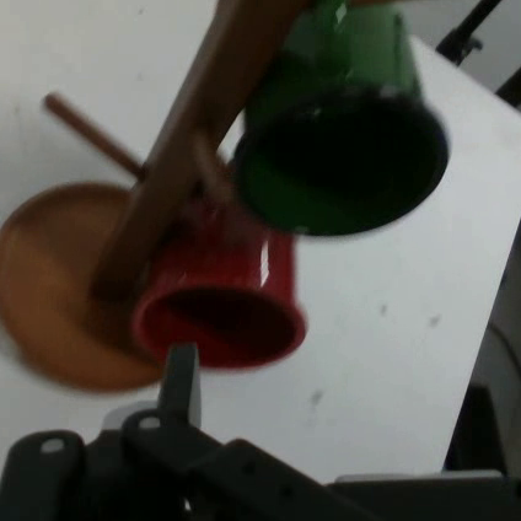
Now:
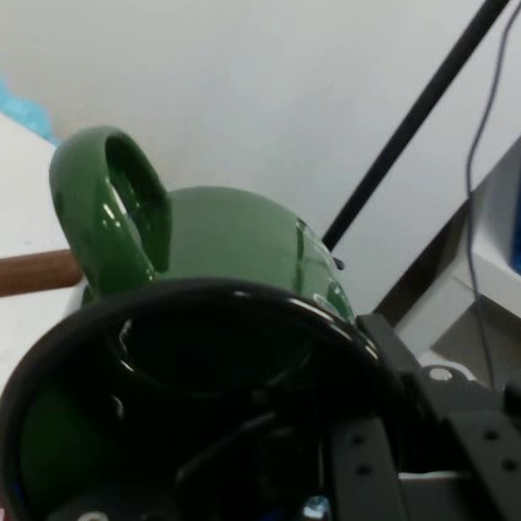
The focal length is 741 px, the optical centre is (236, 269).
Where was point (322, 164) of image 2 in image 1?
out of view
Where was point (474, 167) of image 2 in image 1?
out of view
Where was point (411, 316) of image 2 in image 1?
out of view
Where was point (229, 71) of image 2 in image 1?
out of view
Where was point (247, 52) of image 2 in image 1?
out of view
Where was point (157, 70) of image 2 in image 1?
out of view
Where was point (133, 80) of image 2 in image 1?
out of view
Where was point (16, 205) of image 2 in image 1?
out of view
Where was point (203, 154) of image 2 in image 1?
out of view
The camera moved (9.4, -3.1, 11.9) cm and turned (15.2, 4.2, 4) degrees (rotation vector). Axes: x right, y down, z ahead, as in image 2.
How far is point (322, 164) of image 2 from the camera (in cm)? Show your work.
Match in image 1: out of view, so can't triangulate
Depth ≈ 107.6 cm
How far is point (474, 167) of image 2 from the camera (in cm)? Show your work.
Match in image 1: out of view, so can't triangulate
Depth ≈ 98.5 cm
